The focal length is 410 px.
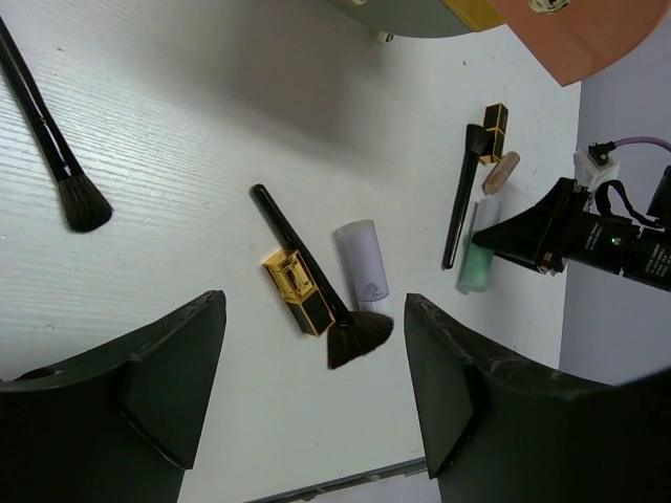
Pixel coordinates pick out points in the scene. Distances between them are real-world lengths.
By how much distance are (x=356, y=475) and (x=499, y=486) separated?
37.8 centimetres

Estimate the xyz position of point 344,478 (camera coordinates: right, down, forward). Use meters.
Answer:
(0.016, 0.215, 0.395)

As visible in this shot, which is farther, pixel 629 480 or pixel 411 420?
pixel 411 420

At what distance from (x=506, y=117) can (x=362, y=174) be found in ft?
0.874

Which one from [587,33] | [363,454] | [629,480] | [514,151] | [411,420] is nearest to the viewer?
[629,480]

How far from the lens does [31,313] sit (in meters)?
0.233

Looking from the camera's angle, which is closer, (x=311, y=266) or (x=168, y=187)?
(x=168, y=187)

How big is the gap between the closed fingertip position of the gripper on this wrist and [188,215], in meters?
0.174

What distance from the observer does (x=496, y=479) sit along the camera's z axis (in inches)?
2.81

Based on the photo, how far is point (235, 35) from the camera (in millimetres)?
308

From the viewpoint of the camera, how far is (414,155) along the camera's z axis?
0.450 m

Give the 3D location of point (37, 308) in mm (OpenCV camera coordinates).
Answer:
(-167, 31, 234)

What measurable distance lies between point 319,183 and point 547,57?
192 millimetres

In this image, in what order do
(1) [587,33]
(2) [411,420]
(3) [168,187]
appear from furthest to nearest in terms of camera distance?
1. (2) [411,420]
2. (3) [168,187]
3. (1) [587,33]

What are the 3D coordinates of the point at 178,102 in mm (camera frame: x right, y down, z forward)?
(-103, -106, 283)

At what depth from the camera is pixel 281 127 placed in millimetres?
337

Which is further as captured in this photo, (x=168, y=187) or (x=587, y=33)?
(x=168, y=187)

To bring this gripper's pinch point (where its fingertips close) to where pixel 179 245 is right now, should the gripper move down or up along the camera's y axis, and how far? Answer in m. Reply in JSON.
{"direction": "up", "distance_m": 0.024}

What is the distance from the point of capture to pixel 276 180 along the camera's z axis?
0.336 meters

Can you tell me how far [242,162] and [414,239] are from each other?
219mm

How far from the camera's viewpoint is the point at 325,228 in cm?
37.1

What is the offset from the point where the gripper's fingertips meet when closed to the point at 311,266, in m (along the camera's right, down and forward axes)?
(-0.008, -0.007, 0.197)

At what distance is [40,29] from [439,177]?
0.387 meters

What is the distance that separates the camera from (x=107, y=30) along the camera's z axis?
0.253 metres

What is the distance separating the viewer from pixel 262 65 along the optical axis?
12.78 inches

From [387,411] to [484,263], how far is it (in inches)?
8.49

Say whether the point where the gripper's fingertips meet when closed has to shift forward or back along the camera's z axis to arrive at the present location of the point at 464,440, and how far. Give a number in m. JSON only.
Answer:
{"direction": "back", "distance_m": 0.066}
